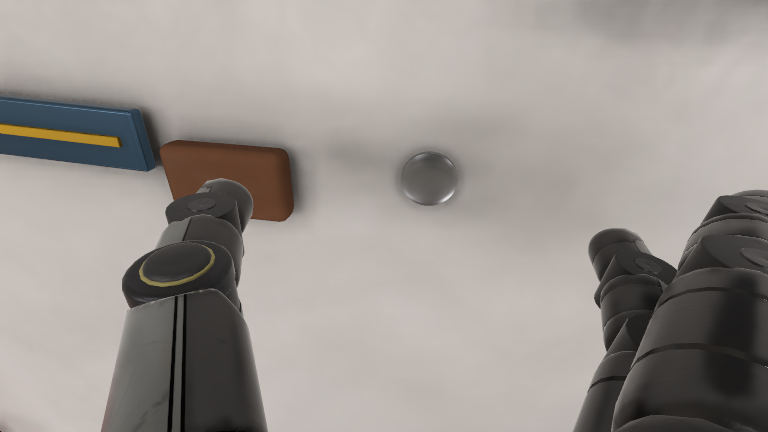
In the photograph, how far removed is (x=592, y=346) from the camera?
0.327 metres

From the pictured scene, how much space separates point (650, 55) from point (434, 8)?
0.448 ft

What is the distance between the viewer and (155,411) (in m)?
0.062

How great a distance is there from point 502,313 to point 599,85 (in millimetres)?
210

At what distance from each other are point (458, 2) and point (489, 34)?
27mm

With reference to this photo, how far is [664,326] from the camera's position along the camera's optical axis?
2.41 inches

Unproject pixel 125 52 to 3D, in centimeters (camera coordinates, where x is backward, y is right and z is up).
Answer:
(-24.4, -19.1, 12.0)

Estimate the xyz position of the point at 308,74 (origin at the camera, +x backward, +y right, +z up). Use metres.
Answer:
(-0.235, -0.054, 0.101)

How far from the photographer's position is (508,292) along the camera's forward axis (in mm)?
307

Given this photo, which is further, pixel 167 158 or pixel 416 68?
pixel 167 158

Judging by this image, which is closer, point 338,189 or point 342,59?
point 342,59

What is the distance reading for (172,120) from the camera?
0.871 ft

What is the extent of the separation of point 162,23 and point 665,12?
0.322 m

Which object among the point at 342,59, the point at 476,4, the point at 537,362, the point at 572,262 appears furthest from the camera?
the point at 537,362

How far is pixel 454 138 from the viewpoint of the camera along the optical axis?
0.244 m

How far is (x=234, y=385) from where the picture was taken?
0.234ft

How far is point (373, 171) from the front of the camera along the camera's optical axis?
26.5cm

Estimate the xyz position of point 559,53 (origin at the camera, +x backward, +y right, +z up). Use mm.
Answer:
(-210, 111, 103)

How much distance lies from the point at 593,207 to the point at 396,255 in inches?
6.44

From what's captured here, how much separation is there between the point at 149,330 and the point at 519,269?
10.97 inches

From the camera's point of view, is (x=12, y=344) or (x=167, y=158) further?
(x=12, y=344)

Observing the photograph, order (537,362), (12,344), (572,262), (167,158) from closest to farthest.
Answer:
(167,158), (572,262), (537,362), (12,344)

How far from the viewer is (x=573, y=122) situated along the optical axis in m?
0.229
